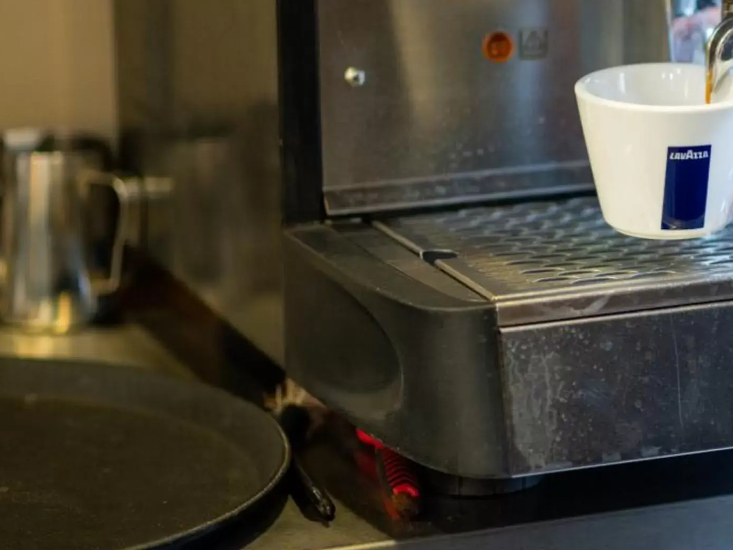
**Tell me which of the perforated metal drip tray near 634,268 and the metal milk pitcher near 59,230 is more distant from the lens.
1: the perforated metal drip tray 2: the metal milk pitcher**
2

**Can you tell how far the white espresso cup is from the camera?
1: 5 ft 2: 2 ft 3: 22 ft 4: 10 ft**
1

